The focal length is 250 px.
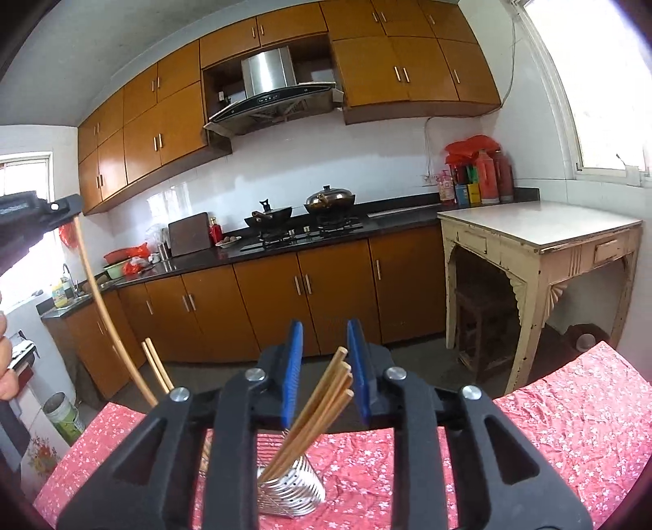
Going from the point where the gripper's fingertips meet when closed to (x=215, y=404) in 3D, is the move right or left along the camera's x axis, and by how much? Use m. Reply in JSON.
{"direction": "left", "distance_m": 0.038}

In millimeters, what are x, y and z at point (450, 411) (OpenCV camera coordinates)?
(42, 48, 66)

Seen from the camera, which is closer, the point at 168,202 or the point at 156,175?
the point at 156,175

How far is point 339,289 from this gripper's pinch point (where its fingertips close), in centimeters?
120.6

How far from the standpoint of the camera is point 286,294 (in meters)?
1.351

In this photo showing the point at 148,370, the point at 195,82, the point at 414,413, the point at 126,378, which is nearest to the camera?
the point at 414,413

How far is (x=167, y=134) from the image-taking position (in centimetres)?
129.6

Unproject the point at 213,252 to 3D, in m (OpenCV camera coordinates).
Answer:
(-0.776, -0.097, 1.618)

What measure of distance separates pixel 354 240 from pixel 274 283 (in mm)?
483

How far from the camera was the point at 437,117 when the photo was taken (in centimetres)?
152.4

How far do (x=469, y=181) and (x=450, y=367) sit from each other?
126.7 centimetres

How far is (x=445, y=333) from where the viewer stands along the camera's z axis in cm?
143.3

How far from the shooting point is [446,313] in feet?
4.462

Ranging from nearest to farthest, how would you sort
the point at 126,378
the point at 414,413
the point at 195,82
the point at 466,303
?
the point at 414,413 → the point at 466,303 → the point at 195,82 → the point at 126,378

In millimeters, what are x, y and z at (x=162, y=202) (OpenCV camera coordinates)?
(-1422, -556, 1805)

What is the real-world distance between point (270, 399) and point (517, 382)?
0.844 m

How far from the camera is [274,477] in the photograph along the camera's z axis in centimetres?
18.2

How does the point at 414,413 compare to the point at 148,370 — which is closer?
the point at 414,413

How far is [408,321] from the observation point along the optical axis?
4.526 feet

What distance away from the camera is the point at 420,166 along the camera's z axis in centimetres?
164.1

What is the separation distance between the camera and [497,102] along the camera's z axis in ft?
3.704

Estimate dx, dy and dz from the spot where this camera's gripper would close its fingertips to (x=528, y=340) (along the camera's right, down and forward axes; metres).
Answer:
(0.567, 0.171, 0.377)

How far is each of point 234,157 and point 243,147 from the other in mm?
101

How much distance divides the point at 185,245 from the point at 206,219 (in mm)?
291

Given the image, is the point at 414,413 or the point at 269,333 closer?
the point at 414,413

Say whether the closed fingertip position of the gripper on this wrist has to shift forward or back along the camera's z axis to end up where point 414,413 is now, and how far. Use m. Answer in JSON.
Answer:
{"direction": "back", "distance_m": 0.069}

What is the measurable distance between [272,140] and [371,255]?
1136 mm
